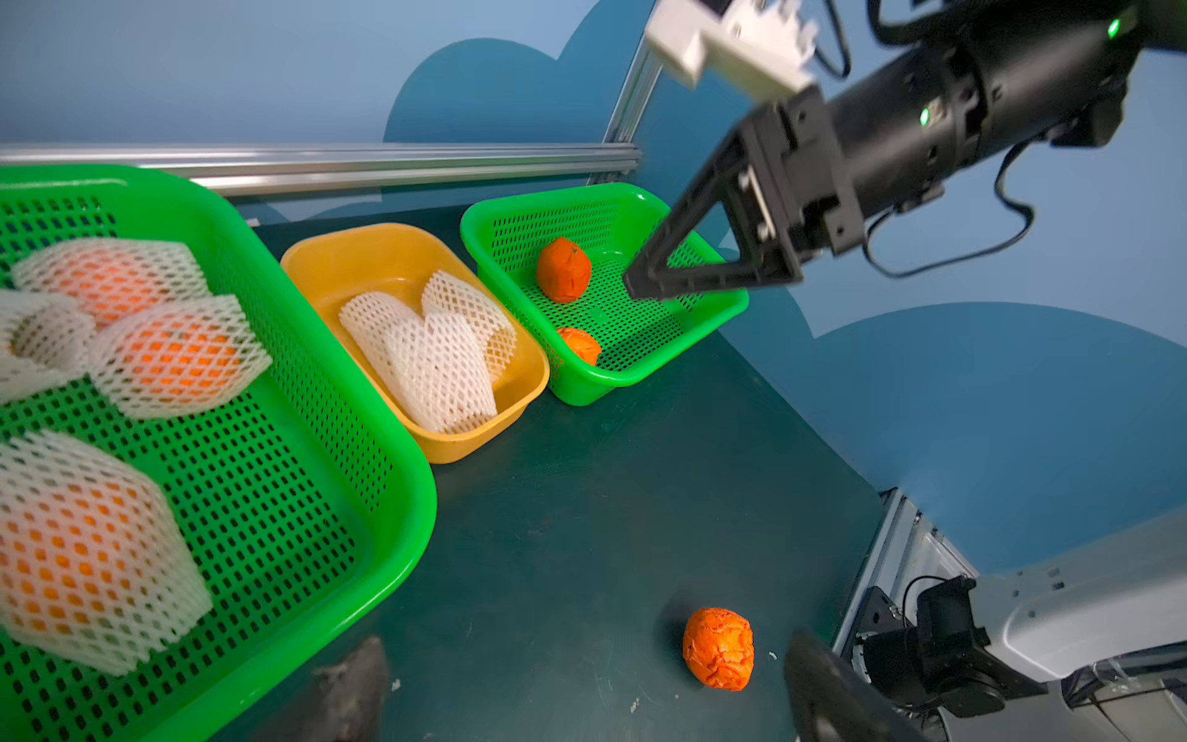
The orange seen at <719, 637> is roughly 59 millimeters across.
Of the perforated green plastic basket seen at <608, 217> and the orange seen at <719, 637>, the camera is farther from the perforated green plastic basket.
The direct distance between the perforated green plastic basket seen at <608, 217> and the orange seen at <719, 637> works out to 514 millimeters.
